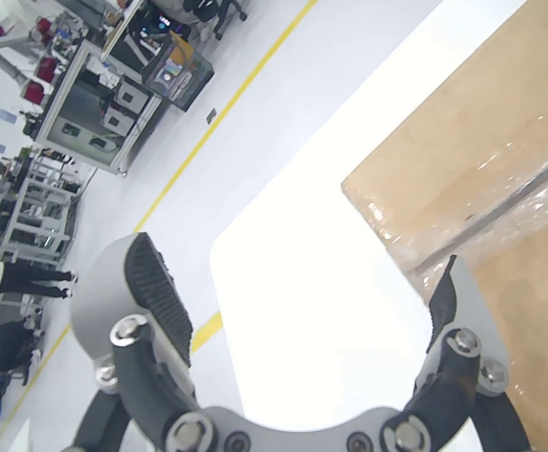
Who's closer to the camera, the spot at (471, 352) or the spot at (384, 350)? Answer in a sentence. Of the spot at (471, 352) and the spot at (384, 350), the camera is closer to the spot at (471, 352).
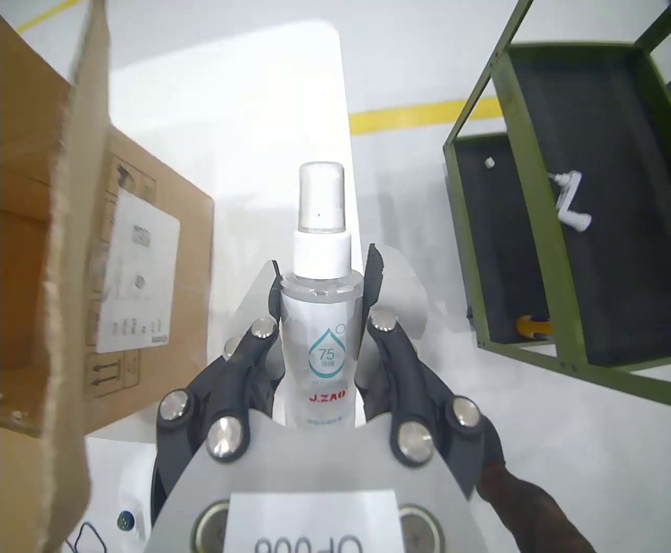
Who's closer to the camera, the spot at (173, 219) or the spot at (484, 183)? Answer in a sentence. Of the spot at (173, 219) and the spot at (484, 183), the camera is closer to the spot at (173, 219).
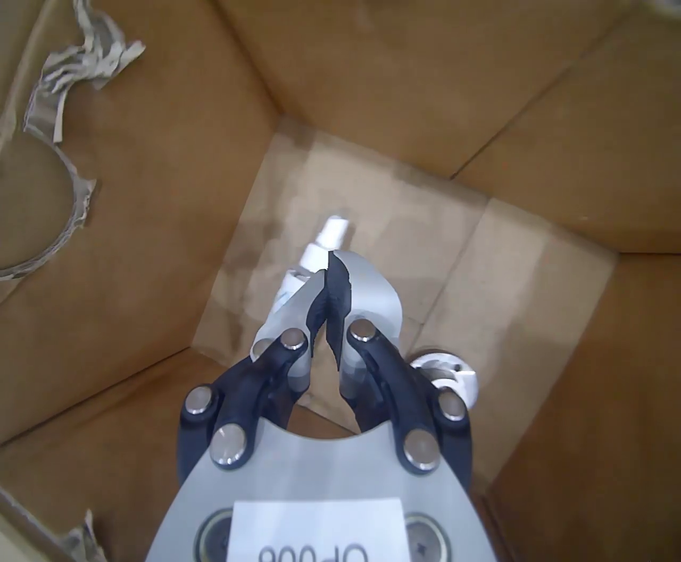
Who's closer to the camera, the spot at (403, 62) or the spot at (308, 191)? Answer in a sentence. Of the spot at (403, 62) and the spot at (308, 191), the camera is closer to the spot at (403, 62).
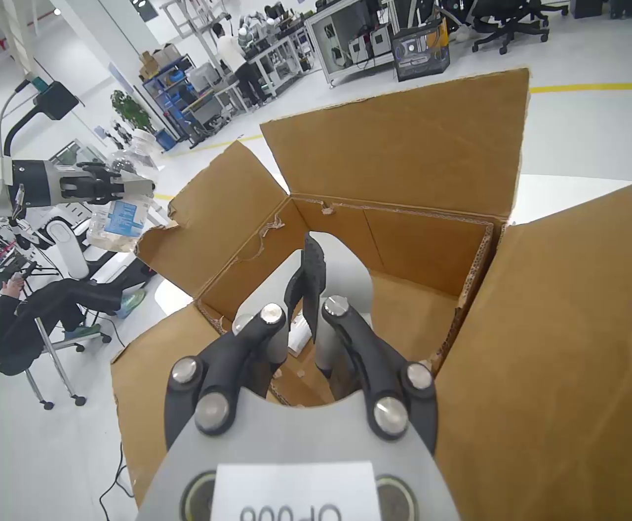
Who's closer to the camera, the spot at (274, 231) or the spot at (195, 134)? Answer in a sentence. Of the spot at (274, 231) and the spot at (195, 134), the camera is closer to the spot at (274, 231).
